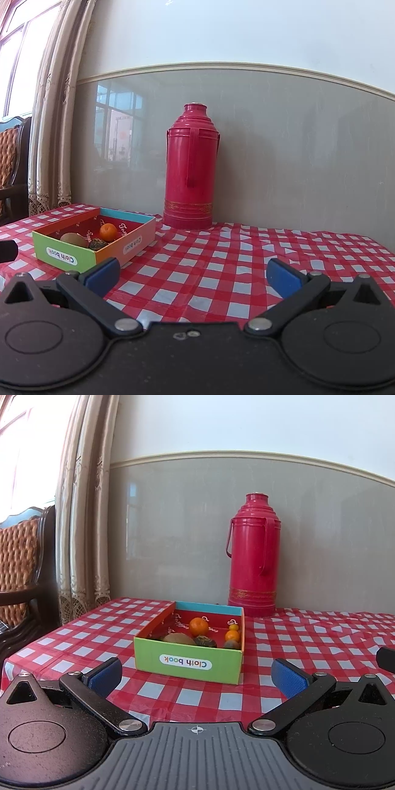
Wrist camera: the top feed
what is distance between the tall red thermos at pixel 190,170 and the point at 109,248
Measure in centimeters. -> 31.6 centimeters.
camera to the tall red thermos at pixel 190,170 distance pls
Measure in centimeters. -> 58.5 centimeters.
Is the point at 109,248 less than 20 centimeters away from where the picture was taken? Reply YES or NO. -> NO.
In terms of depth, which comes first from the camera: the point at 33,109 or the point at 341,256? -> The point at 341,256.
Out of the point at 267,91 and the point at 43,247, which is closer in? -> The point at 43,247.
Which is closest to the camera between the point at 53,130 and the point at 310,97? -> The point at 310,97.
